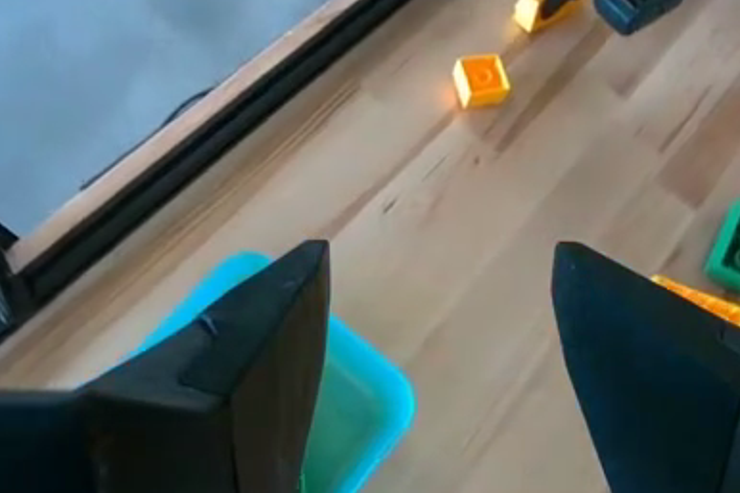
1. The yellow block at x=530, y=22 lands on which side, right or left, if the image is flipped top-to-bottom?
Right
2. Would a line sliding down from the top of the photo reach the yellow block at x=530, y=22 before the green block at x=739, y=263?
Yes
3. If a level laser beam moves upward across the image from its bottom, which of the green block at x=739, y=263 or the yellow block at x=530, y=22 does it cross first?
The green block
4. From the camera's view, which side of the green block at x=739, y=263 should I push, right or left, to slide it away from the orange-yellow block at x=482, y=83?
Left
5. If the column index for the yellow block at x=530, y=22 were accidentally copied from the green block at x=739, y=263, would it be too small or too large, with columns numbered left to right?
Too large
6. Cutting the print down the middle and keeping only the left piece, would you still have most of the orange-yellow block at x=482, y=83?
No
